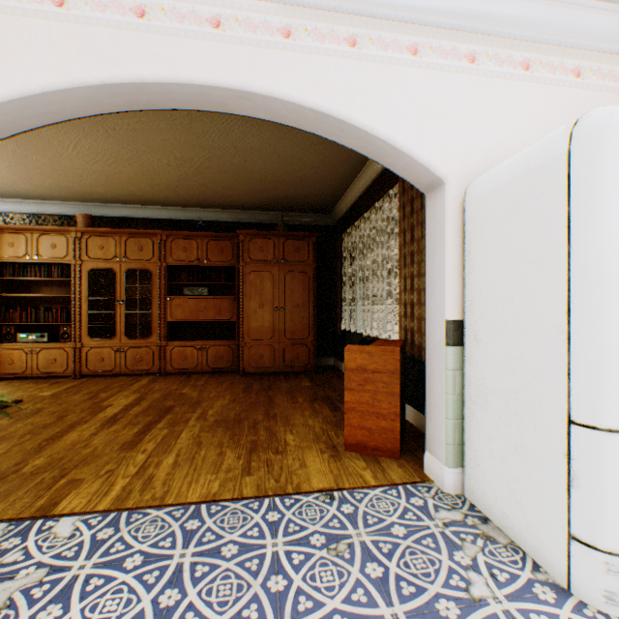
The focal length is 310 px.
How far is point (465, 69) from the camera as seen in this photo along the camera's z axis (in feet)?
6.62

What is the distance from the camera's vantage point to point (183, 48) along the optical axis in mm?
1746

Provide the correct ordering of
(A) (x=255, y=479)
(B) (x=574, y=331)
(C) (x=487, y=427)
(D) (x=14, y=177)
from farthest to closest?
(D) (x=14, y=177) > (A) (x=255, y=479) > (C) (x=487, y=427) > (B) (x=574, y=331)

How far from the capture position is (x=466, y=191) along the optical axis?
1.97m

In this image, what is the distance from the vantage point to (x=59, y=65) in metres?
1.65

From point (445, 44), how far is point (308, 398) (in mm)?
3698

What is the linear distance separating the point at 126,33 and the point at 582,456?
303 centimetres

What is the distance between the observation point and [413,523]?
67.6 inches

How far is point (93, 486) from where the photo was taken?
2.08 metres

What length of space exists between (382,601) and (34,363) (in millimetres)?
6355

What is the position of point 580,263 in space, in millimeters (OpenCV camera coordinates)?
(1111, -188, 1268)

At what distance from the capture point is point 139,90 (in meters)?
1.80

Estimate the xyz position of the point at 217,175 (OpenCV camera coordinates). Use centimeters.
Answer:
(-139, -202, 466)

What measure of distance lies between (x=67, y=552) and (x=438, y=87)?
333cm

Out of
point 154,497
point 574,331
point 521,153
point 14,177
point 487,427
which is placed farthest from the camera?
point 14,177

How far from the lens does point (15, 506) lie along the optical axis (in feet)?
6.13

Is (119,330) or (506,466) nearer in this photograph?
(506,466)

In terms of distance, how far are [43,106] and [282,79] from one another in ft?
4.48

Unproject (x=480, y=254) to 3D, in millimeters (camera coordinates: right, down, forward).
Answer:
(1009, -323, 1829)

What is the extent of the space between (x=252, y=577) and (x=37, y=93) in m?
2.65

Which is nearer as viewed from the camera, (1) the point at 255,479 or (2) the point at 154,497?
(2) the point at 154,497

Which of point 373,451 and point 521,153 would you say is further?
point 373,451

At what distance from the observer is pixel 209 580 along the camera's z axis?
1.36 m
